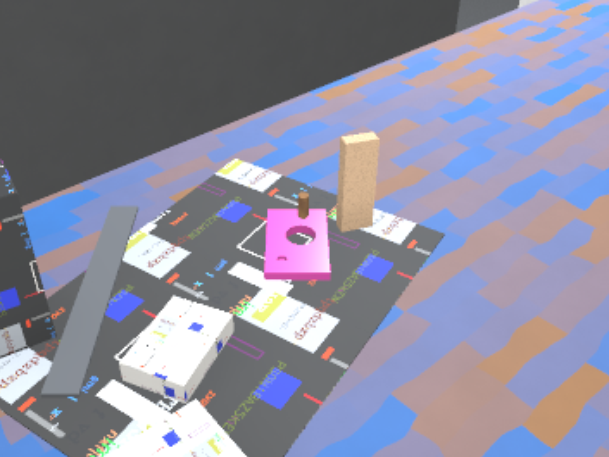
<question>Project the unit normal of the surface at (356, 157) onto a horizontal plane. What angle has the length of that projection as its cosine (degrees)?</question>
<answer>0</answer>
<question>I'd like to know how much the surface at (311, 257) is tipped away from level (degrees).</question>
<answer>0</answer>
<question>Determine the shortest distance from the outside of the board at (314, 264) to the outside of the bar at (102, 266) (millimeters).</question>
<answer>131</answer>
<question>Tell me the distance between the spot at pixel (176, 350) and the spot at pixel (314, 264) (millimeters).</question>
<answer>154</answer>
